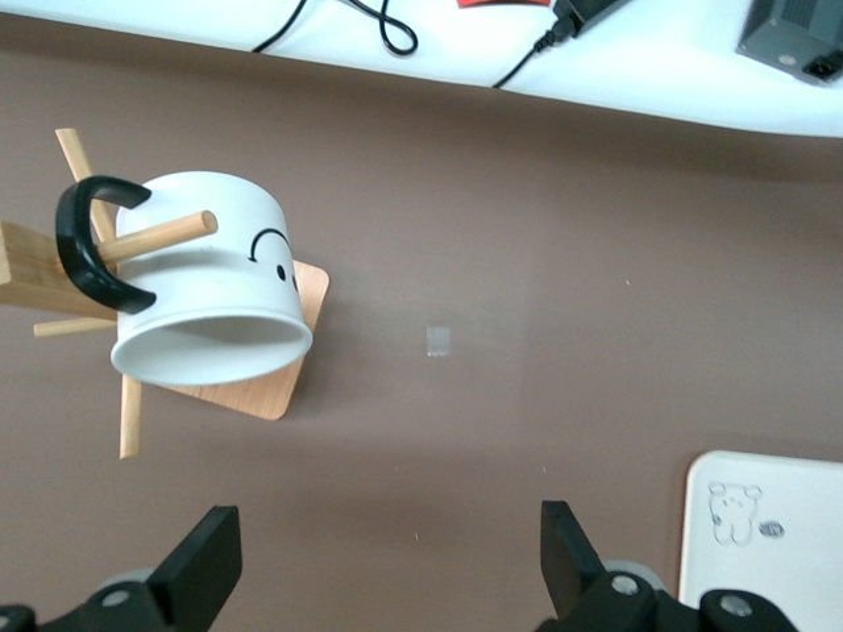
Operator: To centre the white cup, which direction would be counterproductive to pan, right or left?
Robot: Right
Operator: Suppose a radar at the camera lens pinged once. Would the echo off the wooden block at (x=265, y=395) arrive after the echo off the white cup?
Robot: Yes
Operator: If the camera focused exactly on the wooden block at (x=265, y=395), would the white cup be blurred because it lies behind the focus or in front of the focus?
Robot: In front of the focus
